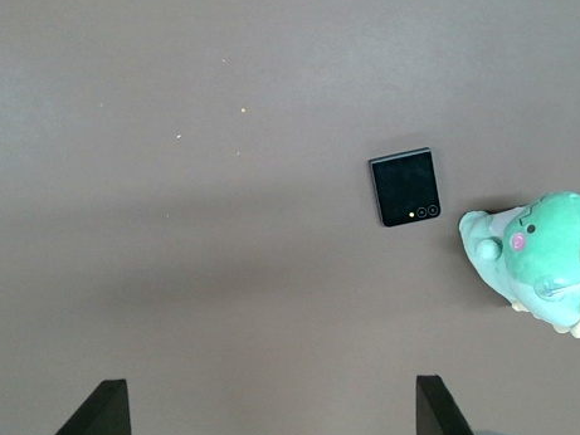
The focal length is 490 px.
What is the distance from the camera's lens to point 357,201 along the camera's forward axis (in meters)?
0.582

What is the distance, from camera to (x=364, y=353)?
623 millimetres

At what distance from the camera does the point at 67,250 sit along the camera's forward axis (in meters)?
0.616

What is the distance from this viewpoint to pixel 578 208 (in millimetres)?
419

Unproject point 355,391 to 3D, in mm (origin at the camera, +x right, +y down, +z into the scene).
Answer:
(86, 227, 635)

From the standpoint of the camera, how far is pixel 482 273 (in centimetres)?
54.5

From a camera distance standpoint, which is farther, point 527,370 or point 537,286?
point 527,370

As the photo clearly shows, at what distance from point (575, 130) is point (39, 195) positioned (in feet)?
2.115

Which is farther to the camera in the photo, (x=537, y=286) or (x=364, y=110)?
(x=364, y=110)

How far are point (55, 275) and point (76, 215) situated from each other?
0.278 feet

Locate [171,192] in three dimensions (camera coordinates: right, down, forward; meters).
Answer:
(-0.143, -0.030, 0.593)

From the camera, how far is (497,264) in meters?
0.506

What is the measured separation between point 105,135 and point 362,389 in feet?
1.487

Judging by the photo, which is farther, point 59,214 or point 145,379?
point 145,379

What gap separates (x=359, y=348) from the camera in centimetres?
62.2

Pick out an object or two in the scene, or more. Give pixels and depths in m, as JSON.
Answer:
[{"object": "phone", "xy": [405, 189], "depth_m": 0.569}, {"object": "green plush toy", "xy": [554, 259], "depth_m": 0.420}]

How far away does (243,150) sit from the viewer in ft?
1.894

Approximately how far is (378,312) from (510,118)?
28.0 centimetres
